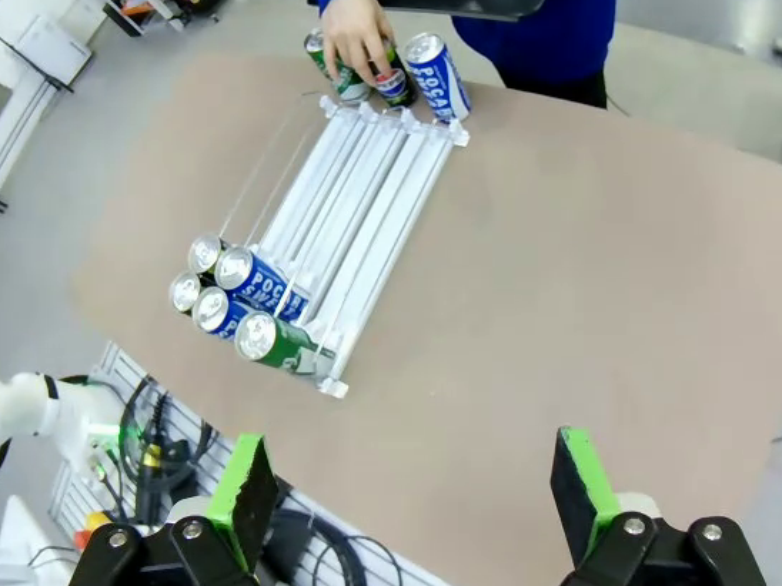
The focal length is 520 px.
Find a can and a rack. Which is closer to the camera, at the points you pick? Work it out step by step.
Can: at (428, 59), depth ≈ 57.8 cm
Rack: at (336, 231), depth ≈ 68.7 cm
Depths: 57.8 < 68.7
Closer to the camera: can
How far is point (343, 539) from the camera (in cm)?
68.9
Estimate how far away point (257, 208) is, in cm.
75.8
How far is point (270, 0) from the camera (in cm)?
244.2
